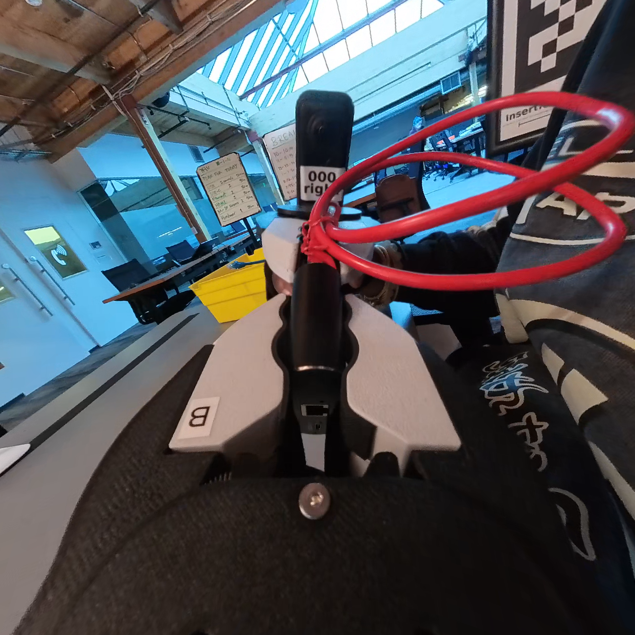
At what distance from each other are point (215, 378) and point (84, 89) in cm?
593.0

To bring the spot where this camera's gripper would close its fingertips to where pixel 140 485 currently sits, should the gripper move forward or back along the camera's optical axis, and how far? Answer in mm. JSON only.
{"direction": "back", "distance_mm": 88}

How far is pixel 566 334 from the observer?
12.3cm

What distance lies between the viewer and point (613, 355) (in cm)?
10.2

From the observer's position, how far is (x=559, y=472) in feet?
0.446

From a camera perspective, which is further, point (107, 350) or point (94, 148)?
point (94, 148)

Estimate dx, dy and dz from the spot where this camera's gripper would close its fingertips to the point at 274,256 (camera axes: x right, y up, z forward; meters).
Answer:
(-0.023, 0.024, 0.004)

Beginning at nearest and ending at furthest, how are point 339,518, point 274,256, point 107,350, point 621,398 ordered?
point 339,518 → point 621,398 → point 274,256 → point 107,350

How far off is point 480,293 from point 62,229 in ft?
20.028

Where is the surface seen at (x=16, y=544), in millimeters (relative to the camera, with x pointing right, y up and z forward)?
(-269, -203, 238)

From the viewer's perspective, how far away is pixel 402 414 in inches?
2.73

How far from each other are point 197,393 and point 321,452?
158mm

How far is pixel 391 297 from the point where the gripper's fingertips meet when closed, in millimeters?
180

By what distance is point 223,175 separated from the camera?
57.11 inches

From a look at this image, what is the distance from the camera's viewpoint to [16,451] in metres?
0.402

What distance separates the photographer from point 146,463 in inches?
2.33

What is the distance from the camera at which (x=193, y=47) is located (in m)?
3.381

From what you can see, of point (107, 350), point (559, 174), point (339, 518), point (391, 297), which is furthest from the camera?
point (107, 350)

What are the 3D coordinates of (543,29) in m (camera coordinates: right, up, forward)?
(0.362, 0.461, 0.427)

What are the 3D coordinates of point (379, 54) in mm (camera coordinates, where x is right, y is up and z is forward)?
(1159, 4899, 4954)

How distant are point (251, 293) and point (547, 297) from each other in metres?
0.447

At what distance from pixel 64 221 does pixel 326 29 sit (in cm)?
570.2

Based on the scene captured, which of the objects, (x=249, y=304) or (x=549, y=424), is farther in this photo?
(x=249, y=304)

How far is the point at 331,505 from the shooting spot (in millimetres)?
49

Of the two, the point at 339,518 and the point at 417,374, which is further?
the point at 417,374

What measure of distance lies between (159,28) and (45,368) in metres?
4.737

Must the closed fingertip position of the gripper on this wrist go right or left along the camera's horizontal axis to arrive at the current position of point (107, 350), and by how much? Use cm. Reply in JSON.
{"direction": "left", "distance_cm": 320.9}
